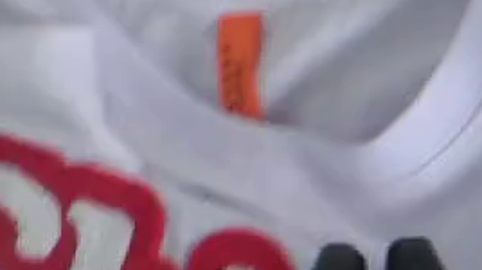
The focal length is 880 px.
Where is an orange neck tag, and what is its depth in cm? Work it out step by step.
Location: (240, 29)
Edges: (241, 13), (241, 114)
Size in the image = 114 − 13 = 101 px
Actual size ≈ 3.3 cm
Distance = focal length × actual size ÷ size in the image = 880 × 3.3 ÷ 101 = 28.8 cm
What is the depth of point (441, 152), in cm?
26.2
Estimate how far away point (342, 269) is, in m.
0.106
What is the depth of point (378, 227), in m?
0.263
